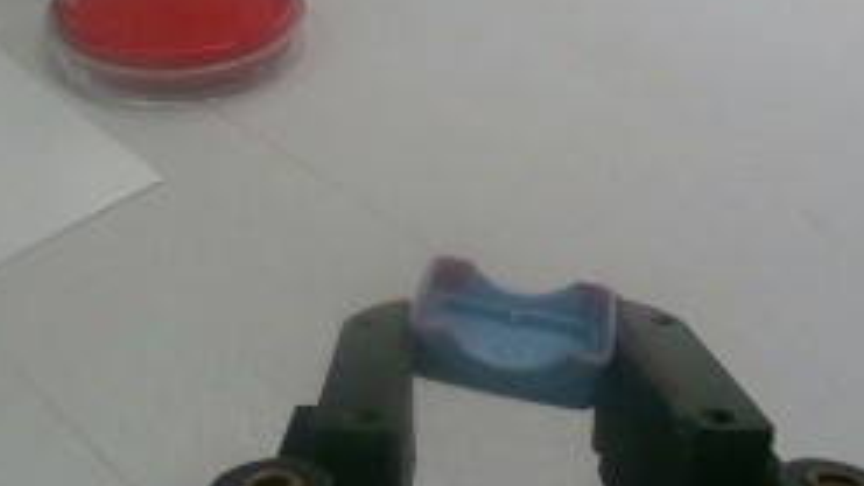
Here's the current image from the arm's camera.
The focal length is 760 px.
Compute the depth of the small blue curved cap in camera coordinates. (Unit: cm) Just the number.
8.2

Longest visible extent of the small blue curved cap, in cm? Just the number.
2.3

